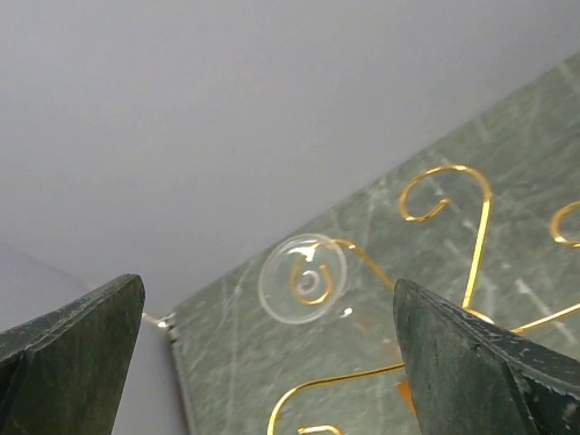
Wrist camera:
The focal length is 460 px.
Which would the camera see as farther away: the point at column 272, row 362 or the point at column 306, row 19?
Of the point at column 272, row 362 and the point at column 306, row 19, the more distant from the viewpoint is the point at column 272, row 362.

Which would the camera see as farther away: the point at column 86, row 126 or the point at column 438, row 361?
Of the point at column 86, row 126 and the point at column 438, row 361, the more distant from the viewpoint is the point at column 86, row 126.

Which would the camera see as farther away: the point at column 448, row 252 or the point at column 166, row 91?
Of the point at column 448, row 252 and the point at column 166, row 91, the more distant from the viewpoint is the point at column 448, row 252.

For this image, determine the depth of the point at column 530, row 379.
The estimated depth of the point at column 530, row 379 from the camera is 7.3 cm.

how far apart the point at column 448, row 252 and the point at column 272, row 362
The distance from the point at column 448, row 252 to the point at column 272, row 362 is 30.3 cm.

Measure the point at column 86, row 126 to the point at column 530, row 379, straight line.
In the real scene, the point at column 86, row 126 and the point at column 530, row 379 are separated by 56.0 cm, point to point.

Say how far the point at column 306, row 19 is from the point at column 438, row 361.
The distance from the point at column 306, row 19 to the point at column 438, row 361 is 52.1 cm.

